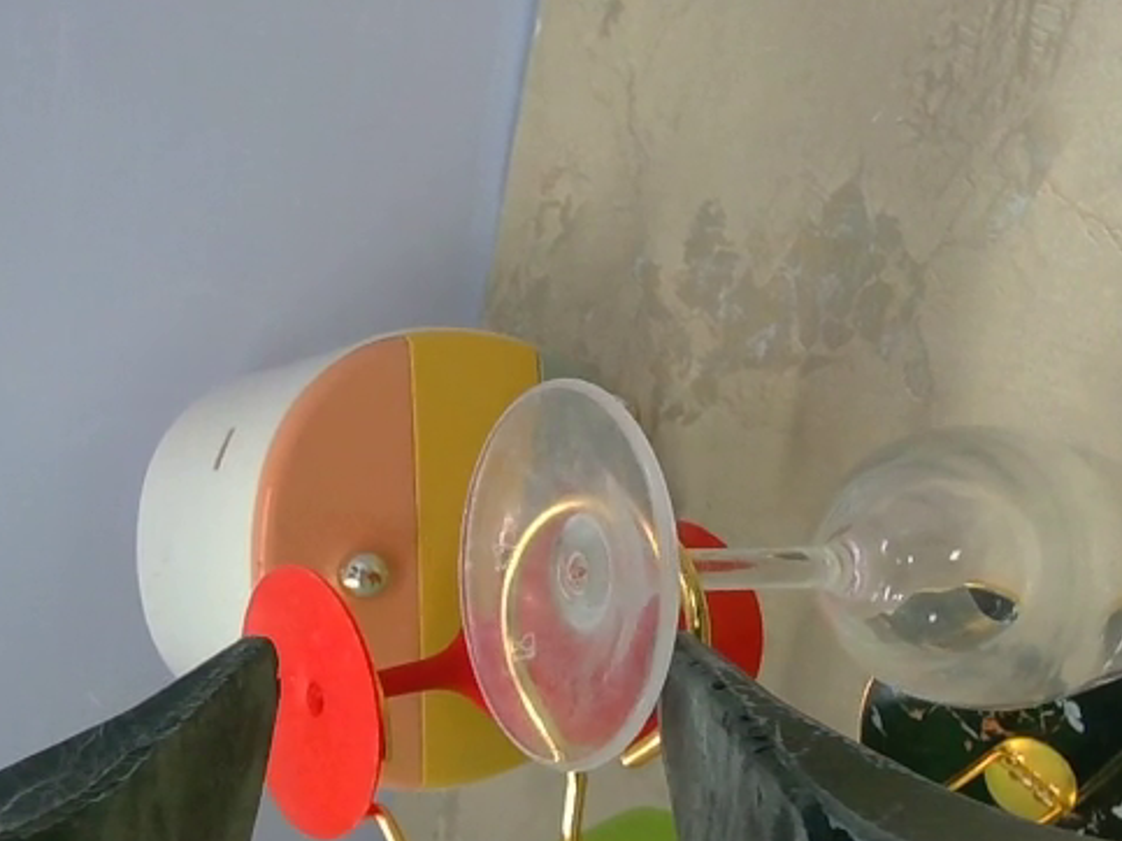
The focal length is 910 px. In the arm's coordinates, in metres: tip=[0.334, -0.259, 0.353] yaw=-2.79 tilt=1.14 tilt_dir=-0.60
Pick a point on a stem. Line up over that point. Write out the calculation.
Stem: pixel (816, 565)
Going straight down, the gripper lands at: (590, 638)
Offset right in the picture ≈ -0.003 m
Offset up in the picture ≈ 0.011 m
Picture right, in the arm's axes = (cos(yaw), sin(yaw)) = (cos(-2.79), sin(-2.79)) = (-0.939, -0.344)
Picture up, in the arm's axes = (-sin(yaw), cos(yaw)) = (0.344, -0.939)
Move = offset right * picture right + offset up * picture up = -0.003 * (-0.939, -0.344) + 0.011 * (0.344, -0.939) = (0.007, -0.009) m
Target = tip + move = (0.334, -0.259) + (0.007, -0.009) = (0.341, -0.268) m
Distance to move = sqrt(0.007^2 + (-0.009)^2) = 0.011 m
Already lined up (within 0.02 m)? 0.011 < 0.02, so yes
